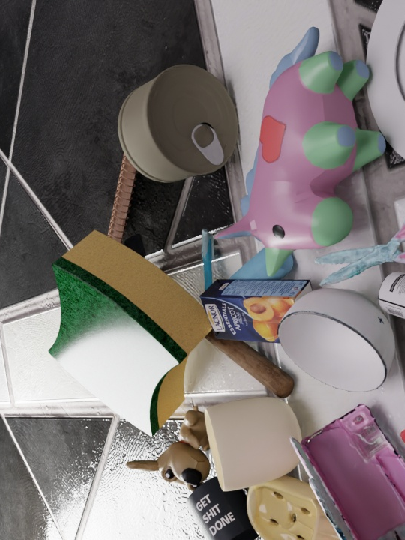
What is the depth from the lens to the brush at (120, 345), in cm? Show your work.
Opposite edges: (53, 269), (185, 375)
Real span across the view: about 22.2 cm
Span in pixels = sqrt((185 - 53)^2 + (375 - 269)^2) = 169 px
Focal length: about 690 px
Distance from the camera = focal length * real span / span in pixels = 690 * 22.2 / 169 = 90.6 cm
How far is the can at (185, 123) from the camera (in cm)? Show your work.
Opposite edges: (117, 123), (239, 123)
Real span across the view: about 14.5 cm
Span in pixels = 239 - 117 = 122 px
Distance from the camera = focal length * real span / span in pixels = 690 * 14.5 / 122 = 82.0 cm
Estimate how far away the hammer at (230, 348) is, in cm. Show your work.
Opposite edges: (124, 241), (289, 395)
Real span across the view: about 29.1 cm
Span in pixels = sqrt((289 - 124)^2 + (395 - 241)^2) = 226 px
Distance from the camera = focal length * real span / span in pixels = 690 * 29.1 / 226 = 88.8 cm
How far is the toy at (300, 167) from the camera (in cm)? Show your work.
Opposite edges: (318, 29), (233, 277)
Real span across the view: about 26.3 cm
Span in pixels = sqrt((318 - 233)^2 + (277 - 29)^2) = 262 px
Distance from the camera = focal length * real span / span in pixels = 690 * 26.3 / 262 = 69.3 cm
